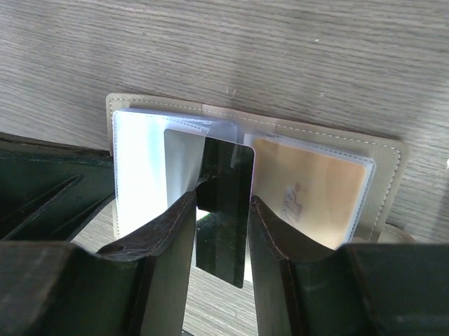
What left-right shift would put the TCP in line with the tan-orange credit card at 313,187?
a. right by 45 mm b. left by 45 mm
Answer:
a
